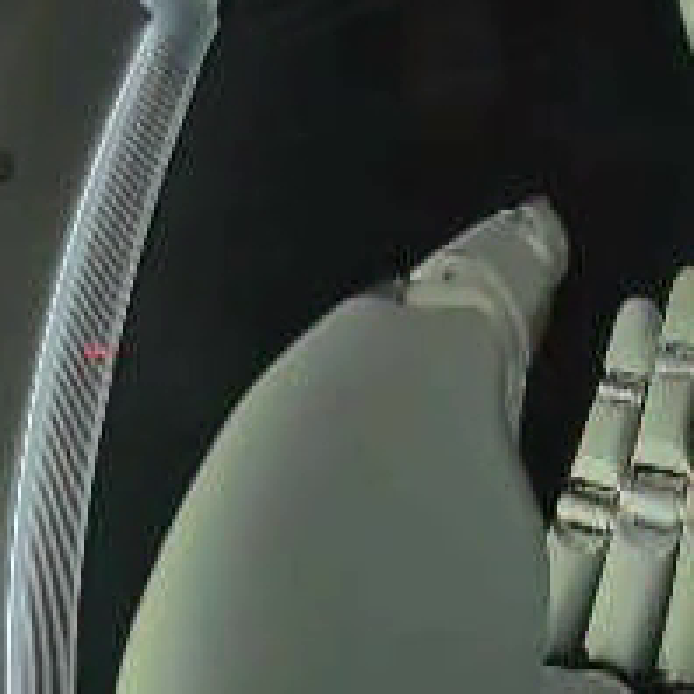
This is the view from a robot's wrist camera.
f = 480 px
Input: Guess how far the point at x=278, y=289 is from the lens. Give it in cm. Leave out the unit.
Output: 91.3
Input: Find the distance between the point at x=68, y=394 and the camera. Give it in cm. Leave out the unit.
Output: 113.2
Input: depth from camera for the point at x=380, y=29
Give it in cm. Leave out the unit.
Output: 99.9
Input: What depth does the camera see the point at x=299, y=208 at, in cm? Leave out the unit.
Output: 94.5
